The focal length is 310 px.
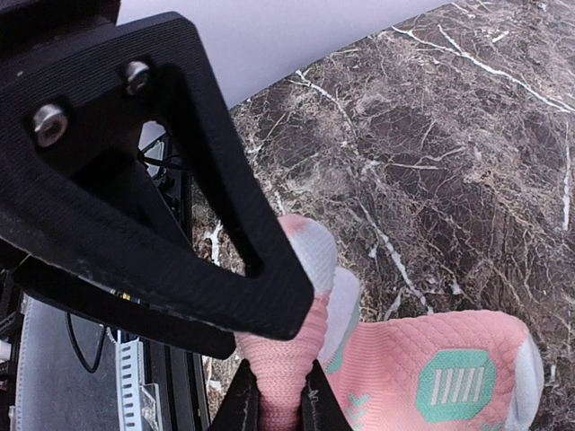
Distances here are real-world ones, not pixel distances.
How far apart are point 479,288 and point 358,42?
0.371 meters

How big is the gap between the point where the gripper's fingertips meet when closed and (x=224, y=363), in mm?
172

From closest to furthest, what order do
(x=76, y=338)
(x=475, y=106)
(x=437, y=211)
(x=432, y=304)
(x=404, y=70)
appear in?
1. (x=432, y=304)
2. (x=437, y=211)
3. (x=475, y=106)
4. (x=404, y=70)
5. (x=76, y=338)

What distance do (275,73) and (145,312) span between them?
17.90 inches

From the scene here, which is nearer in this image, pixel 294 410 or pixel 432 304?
pixel 294 410

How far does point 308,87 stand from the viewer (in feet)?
1.254

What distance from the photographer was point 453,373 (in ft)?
0.436

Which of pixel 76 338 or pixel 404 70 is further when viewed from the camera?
pixel 76 338

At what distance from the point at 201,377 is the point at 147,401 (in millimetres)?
72

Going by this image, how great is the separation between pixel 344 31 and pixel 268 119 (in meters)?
0.201

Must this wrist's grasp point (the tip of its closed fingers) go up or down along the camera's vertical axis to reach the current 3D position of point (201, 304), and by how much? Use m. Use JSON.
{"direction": "up", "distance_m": 0.036}

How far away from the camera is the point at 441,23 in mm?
333

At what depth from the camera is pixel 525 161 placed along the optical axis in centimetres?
20.0

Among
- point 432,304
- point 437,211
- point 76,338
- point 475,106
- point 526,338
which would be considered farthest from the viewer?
point 76,338

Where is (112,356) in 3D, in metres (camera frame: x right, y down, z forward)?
(-0.195, 0.165, 0.300)

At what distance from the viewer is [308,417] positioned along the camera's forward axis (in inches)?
2.38

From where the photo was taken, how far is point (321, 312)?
88 mm

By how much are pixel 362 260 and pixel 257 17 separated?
0.373 metres

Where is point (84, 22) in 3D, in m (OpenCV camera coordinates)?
(-0.041, -0.040, 0.047)

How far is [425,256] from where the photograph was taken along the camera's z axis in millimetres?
210

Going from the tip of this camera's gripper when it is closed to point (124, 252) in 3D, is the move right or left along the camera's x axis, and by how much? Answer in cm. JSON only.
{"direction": "left", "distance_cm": 2.5}

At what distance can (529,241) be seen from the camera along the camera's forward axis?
0.173 meters

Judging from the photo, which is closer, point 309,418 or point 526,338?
point 309,418

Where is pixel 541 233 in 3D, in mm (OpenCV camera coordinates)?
(194, 13, 170)

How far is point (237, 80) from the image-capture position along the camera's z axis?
1.508ft

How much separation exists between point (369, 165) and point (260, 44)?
0.283 m

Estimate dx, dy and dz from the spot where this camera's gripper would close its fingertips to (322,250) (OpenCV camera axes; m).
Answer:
(0.013, -0.041, 0.001)
